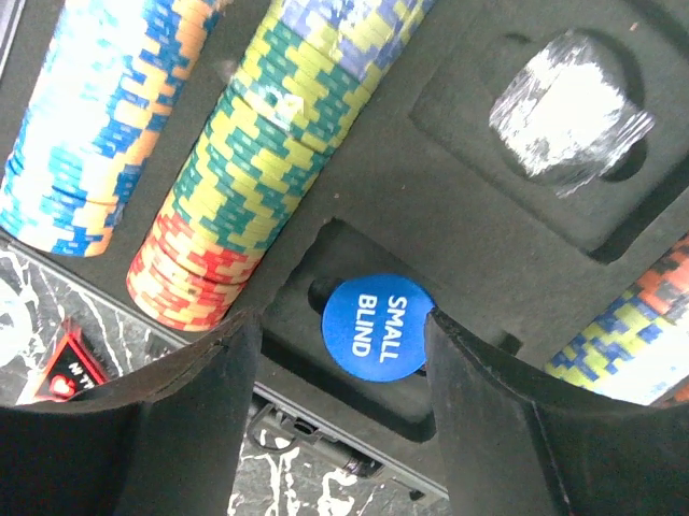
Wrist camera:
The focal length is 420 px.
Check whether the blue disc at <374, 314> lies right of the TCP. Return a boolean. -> true
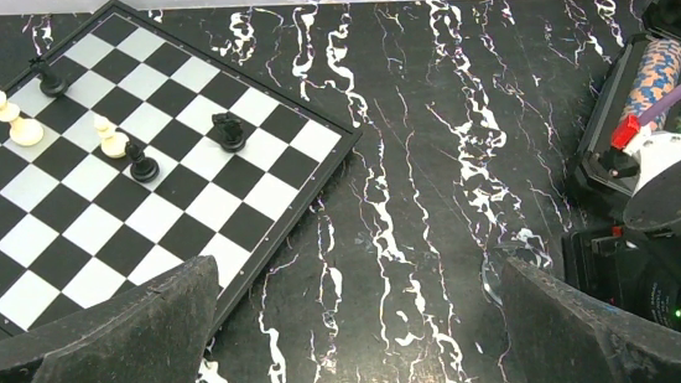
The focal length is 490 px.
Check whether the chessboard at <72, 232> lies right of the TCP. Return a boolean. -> false
